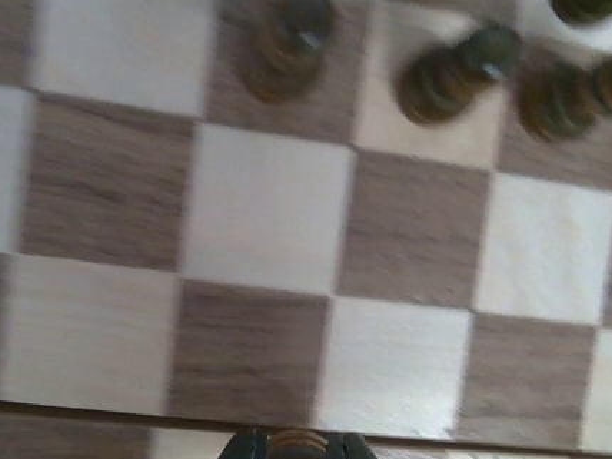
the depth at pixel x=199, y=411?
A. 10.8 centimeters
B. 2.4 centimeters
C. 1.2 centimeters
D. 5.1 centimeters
A. 10.8 centimeters
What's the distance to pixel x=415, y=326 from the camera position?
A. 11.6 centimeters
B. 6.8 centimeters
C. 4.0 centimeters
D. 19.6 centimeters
A. 11.6 centimeters
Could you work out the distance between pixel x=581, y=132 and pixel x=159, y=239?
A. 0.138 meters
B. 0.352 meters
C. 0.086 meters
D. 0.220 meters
C. 0.086 meters
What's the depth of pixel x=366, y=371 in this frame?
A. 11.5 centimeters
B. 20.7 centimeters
A. 11.5 centimeters
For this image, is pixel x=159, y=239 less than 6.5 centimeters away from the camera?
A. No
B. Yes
A. No
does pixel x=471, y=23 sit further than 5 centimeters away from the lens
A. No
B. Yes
B. Yes
